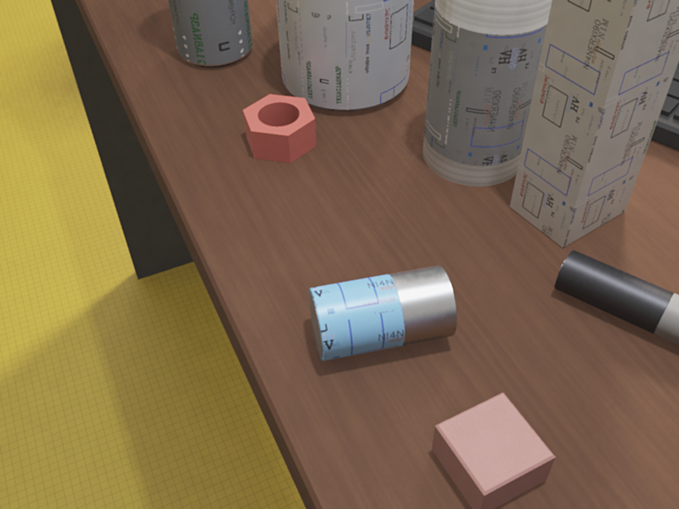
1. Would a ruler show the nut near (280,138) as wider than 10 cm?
No.
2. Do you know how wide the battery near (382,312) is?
Around 3 cm.
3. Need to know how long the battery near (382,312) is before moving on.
Around 6 cm.
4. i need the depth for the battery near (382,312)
Around 32 cm.
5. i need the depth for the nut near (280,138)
Around 42 cm.
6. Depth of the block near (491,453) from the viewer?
Around 28 cm.
